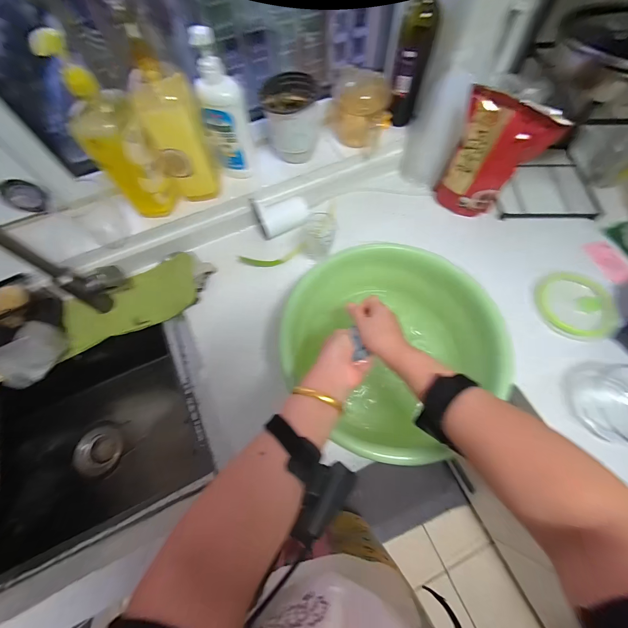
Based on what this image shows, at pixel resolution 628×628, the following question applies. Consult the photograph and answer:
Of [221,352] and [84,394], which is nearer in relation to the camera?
[221,352]

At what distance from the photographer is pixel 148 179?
0.533m

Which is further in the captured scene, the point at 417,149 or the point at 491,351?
the point at 417,149

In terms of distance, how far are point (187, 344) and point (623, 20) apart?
1013 millimetres

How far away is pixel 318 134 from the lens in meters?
0.661

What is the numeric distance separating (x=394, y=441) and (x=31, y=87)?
2.885 ft

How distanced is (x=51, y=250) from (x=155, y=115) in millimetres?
353

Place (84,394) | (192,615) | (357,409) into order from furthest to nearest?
(84,394) → (357,409) → (192,615)

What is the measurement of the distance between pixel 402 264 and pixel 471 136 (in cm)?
31.8

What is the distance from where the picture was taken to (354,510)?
113.1 cm

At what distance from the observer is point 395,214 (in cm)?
81.9

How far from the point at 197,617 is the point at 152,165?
62.3 cm

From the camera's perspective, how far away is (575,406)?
55.1 centimetres

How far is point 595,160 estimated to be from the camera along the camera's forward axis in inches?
28.79

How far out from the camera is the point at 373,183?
30.78 inches

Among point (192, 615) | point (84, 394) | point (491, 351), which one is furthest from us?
point (84, 394)

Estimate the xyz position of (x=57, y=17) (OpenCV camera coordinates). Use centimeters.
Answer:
(-46.0, -53.1, 50.6)

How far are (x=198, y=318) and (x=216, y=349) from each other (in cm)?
7.7

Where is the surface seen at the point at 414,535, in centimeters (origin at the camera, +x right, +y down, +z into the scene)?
(40.1, 88.1, 112.0)

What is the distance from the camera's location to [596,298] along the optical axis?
0.572 metres

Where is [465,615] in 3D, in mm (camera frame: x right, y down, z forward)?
(538, 1068, 999)

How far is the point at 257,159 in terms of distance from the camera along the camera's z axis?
65.2 centimetres

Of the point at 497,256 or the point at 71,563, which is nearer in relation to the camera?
the point at 71,563
